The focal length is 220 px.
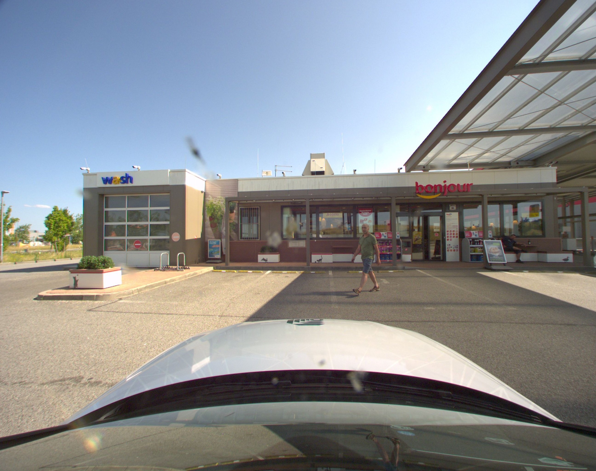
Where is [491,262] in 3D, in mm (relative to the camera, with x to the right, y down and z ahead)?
(7425, 1082, 8754)

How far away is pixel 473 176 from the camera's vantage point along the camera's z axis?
10774 mm

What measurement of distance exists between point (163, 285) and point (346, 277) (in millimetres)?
5859

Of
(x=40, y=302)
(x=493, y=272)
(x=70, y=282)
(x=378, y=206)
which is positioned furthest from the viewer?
(x=378, y=206)

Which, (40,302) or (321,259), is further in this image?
(321,259)

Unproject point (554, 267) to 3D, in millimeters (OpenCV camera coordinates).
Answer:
(9858, 1298, 8726)

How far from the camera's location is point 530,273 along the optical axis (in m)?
7.77

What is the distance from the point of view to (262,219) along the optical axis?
11658 millimetres

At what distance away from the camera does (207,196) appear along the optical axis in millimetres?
11925

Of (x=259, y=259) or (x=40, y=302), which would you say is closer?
(x=40, y=302)

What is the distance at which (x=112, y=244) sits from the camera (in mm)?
12000

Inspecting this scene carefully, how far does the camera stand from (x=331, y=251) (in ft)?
36.8

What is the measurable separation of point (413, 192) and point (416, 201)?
182 centimetres

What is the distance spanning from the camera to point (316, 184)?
1147 centimetres

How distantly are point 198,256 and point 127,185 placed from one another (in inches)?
178

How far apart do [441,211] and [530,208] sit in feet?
30.8

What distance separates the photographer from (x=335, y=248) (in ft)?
36.7

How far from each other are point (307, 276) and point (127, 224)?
9.17m

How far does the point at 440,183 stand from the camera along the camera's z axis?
428 inches

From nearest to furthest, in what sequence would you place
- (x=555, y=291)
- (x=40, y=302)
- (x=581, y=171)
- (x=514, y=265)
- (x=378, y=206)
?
(x=40, y=302) < (x=555, y=291) < (x=514, y=265) < (x=378, y=206) < (x=581, y=171)

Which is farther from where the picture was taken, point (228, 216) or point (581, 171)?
point (581, 171)

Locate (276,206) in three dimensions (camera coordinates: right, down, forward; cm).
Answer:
(-135, -142, 1163)

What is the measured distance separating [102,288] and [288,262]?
686cm
